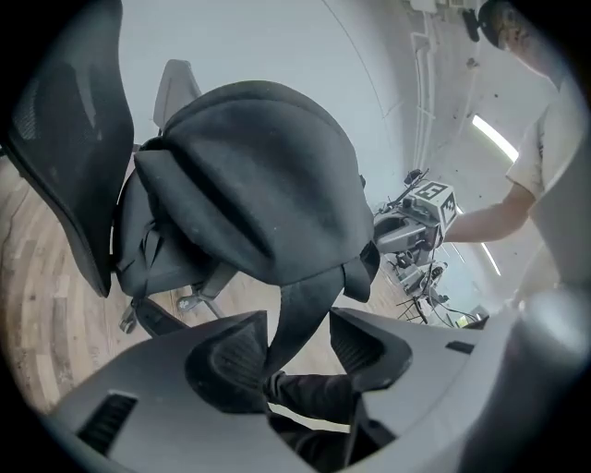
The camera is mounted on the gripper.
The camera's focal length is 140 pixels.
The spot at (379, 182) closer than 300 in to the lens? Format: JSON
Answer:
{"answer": true}
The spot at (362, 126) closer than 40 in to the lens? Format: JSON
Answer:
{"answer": false}
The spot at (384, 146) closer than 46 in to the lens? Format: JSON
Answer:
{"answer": false}
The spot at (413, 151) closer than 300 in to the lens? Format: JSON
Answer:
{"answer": true}
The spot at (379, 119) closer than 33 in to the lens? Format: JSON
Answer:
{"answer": false}
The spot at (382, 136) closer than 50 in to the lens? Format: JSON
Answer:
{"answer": false}
